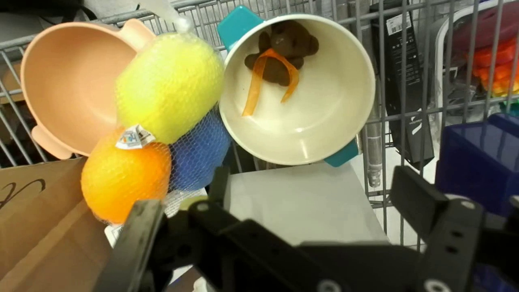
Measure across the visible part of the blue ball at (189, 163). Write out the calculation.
Physical size ≈ 6.3 cm
Opposite edges: (169, 181), (227, 132)
Apparent size = sqrt((227 - 169)^2 + (181 - 132)^2) = 76 px
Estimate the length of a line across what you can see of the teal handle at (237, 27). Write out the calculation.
Physical size ≈ 1.9 cm
Opposite edges: (227, 16), (244, 35)
Apparent size = sqrt((244 - 227)^2 + (35 - 16)^2) = 25 px
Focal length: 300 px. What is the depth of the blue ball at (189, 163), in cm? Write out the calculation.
Distance = focal length * physical size / apparent size = 300 * 6.3 / 76 = 24.9 cm
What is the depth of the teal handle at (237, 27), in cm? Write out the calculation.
Distance = focal length * physical size / apparent size = 300 * 1.9 / 25 = 22.8 cm
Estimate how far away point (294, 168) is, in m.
0.310
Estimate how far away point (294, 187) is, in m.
0.278
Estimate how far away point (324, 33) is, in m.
0.234
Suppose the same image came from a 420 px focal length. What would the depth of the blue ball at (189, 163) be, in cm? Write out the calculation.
Distance = focal length * physical size / apparent size = 420 * 6.3 / 76 = 34.8 cm
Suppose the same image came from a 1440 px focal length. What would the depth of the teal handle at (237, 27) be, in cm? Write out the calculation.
Distance = focal length * physical size / apparent size = 1440 * 1.9 / 25 = 109.4 cm
